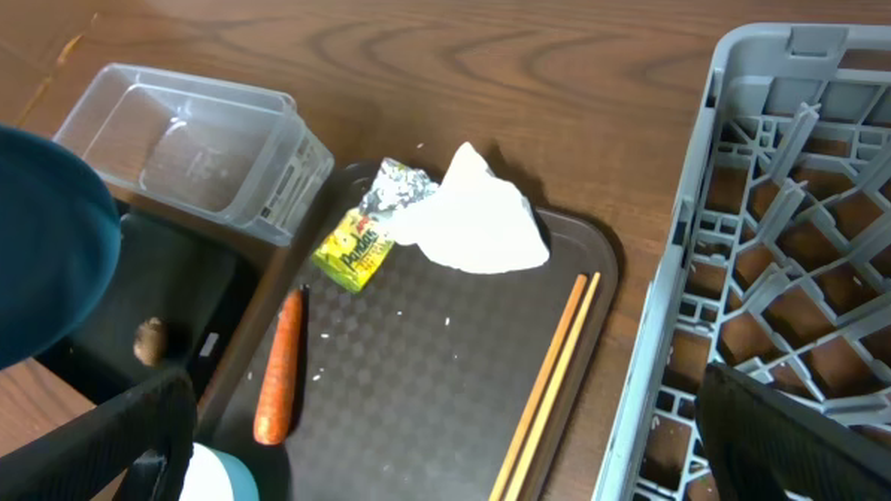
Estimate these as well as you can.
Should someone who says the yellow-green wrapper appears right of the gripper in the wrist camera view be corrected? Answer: yes
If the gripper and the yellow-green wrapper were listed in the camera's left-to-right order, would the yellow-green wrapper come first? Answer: yes
